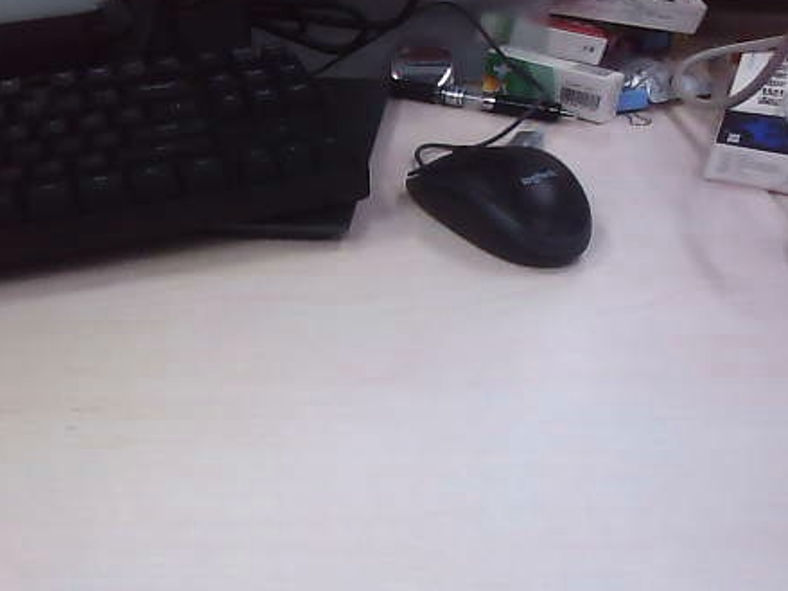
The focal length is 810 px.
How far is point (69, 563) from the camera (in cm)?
26.1
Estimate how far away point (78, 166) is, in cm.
39.3
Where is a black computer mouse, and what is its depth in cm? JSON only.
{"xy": [514, 202], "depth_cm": 38.4}
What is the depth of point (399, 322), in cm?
36.1
